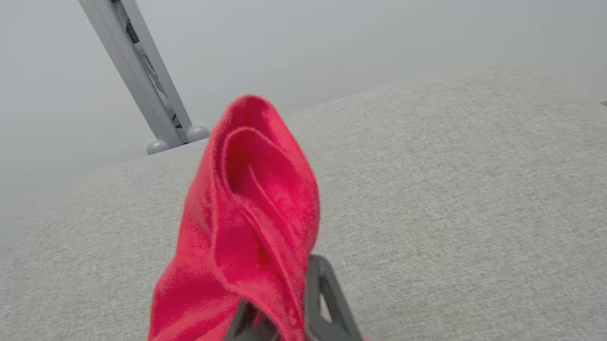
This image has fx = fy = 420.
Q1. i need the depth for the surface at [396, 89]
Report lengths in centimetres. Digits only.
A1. 42.5

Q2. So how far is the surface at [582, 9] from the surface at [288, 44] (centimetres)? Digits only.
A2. 47.2

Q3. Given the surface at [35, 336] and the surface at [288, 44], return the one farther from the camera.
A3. surface at [288, 44]

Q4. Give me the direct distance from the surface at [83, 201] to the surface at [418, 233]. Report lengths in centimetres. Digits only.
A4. 29.1

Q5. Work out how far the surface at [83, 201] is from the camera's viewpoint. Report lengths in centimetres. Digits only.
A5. 37.0

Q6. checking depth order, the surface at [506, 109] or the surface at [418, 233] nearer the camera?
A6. surface at [418, 233]

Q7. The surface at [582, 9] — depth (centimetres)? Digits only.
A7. 71.6

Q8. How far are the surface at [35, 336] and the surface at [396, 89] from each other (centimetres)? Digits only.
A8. 36.2

